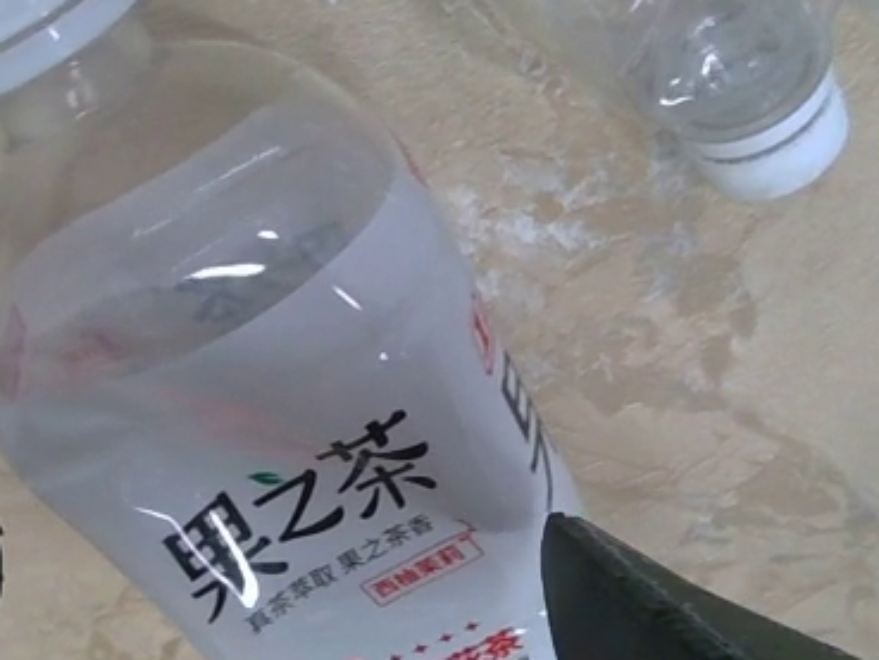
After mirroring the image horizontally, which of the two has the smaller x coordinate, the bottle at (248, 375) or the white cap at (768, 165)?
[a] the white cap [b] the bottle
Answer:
[a]
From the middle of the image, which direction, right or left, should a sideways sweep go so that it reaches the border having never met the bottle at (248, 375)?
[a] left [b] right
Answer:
[b]
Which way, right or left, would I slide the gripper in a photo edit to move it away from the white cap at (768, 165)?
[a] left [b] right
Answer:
[a]
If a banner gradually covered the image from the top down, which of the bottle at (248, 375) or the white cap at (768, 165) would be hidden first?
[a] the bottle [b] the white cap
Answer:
[b]
